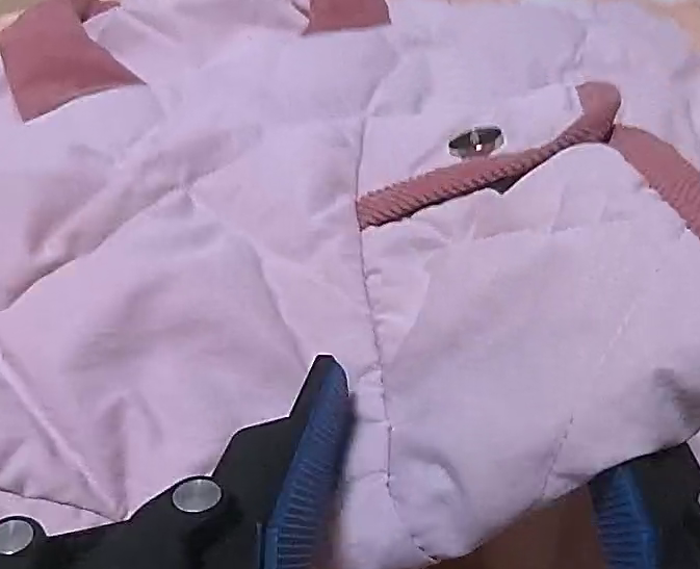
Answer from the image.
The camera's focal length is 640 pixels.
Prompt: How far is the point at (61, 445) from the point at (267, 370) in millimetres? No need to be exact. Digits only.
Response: 59

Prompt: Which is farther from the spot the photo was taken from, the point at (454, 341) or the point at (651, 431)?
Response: point at (454, 341)

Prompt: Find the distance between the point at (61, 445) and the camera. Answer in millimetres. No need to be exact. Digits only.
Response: 149

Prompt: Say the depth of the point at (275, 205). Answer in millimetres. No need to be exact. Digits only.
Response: 183

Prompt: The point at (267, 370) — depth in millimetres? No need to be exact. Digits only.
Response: 153

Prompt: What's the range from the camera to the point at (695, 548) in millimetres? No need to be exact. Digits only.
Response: 68

